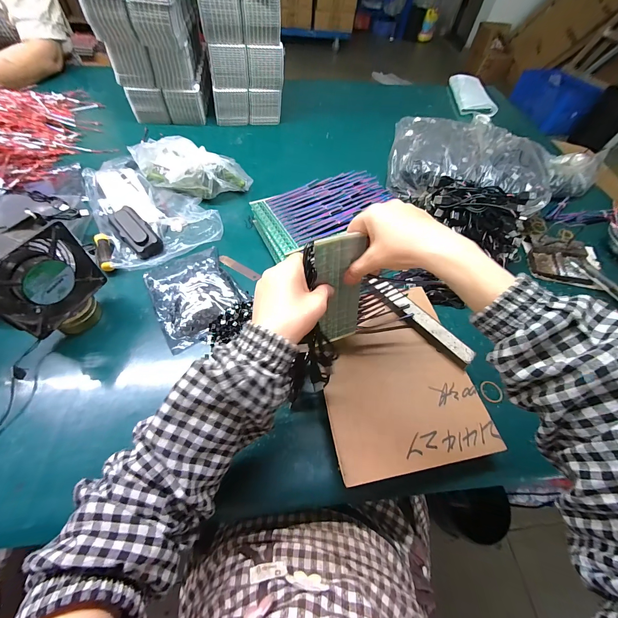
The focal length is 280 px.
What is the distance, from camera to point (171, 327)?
0.431m

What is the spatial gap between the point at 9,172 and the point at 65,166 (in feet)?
0.326

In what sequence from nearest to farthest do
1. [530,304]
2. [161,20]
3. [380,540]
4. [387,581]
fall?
[530,304] → [387,581] → [380,540] → [161,20]

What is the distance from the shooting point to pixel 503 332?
0.701 feet

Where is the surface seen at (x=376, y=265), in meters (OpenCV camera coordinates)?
(0.070, -0.045, 0.286)

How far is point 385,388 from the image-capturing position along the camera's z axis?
382 mm

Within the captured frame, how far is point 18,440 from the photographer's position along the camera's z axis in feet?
1.094

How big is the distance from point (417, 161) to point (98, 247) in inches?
25.55

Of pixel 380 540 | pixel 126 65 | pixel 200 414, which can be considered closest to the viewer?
pixel 200 414

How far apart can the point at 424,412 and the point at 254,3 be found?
0.914 meters

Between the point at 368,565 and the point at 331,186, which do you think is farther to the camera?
the point at 331,186

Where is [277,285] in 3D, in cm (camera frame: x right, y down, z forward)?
(-3.2, -2.4, 27.6)

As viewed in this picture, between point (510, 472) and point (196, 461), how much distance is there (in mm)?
391

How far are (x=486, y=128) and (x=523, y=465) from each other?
723 millimetres

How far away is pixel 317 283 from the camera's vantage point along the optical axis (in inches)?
12.96

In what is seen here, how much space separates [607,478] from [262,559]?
1.042ft

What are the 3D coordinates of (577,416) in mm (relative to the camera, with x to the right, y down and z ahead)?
(182, 73, 187)

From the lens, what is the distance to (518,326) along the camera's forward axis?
8.01 inches

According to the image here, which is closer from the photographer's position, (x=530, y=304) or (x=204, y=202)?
(x=530, y=304)

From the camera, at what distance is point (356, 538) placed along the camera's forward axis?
33.5cm

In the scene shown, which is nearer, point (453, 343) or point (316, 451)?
point (316, 451)

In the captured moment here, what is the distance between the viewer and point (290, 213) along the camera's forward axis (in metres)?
0.563

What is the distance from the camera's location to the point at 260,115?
0.804m
